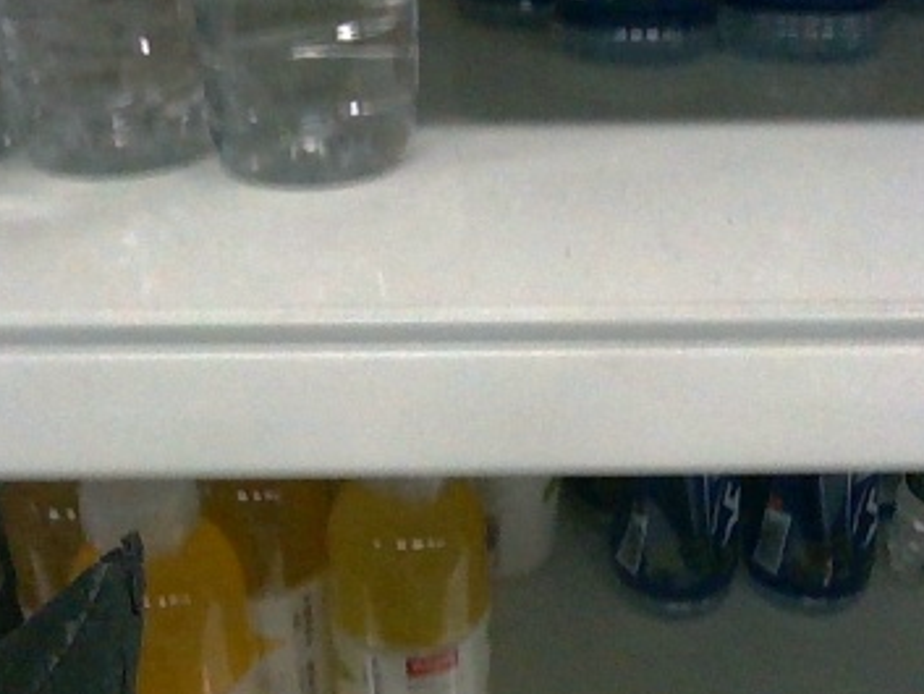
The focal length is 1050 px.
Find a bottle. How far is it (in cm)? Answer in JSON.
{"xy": [409, 538], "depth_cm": 39.8}
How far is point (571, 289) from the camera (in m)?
0.25
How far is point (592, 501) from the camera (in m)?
0.64
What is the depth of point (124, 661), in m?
0.10
